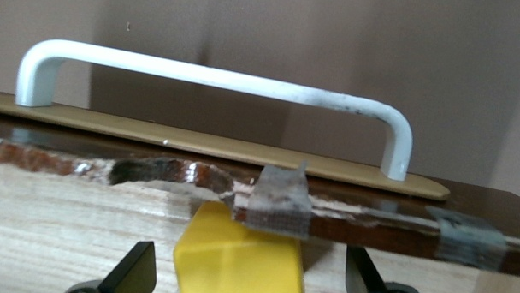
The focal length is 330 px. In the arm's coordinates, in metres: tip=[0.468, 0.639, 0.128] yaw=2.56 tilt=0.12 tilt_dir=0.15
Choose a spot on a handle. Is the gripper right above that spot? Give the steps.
Handle: at (44, 57)
Where the gripper would land: (253, 252)
Gap right in the picture: about -0.085 m
Gap up in the picture: about 0.094 m
Picture right, in the arm's axes = (cos(yaw), sin(yaw)) = (cos(2.56), sin(2.56)) = (-0.836, 0.549)
Picture up, in the arm's axes = (-sin(yaw), cos(yaw)) = (-0.549, -0.836)
Move = gap right * picture right + gap up * picture up = -0.085 * (-0.836, 0.549) + 0.094 * (-0.549, -0.836) = (0.019, -0.125) m
Target = tip + move = (0.468, 0.639) + (0.019, -0.125) = (0.487, 0.514) m
Distance to move = sqrt(0.019^2 + (-0.125)^2) = 0.126 m
Lined up (within 0.02 m)? 0.126 >= 0.02, so no
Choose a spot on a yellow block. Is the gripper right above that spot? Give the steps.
Yellow block: at (238, 273)
Where the gripper would land: (253, 252)
Gap right in the picture: about -0.002 m
Gap up in the picture: about 0.010 m, after correcting for the viewing angle (in raw pixels, the point is below the landing spot)
Picture right, in the arm's axes = (cos(yaw), sin(yaw)) = (cos(2.56), sin(2.56)) = (-0.836, 0.549)
Picture up, in the arm's axes = (-sin(yaw), cos(yaw)) = (-0.549, -0.836)
Move = gap right * picture right + gap up * picture up = -0.002 * (-0.836, 0.549) + 0.010 * (-0.549, -0.836) = (-0.004, -0.009) m
Target = tip + move = (0.468, 0.639) + (-0.004, -0.009) = (0.464, 0.630) m
Distance to move = sqrt((-0.004)^2 + (-0.009)^2) = 0.010 m
Lined up (within 0.02 m)? 0.010 < 0.02, so yes
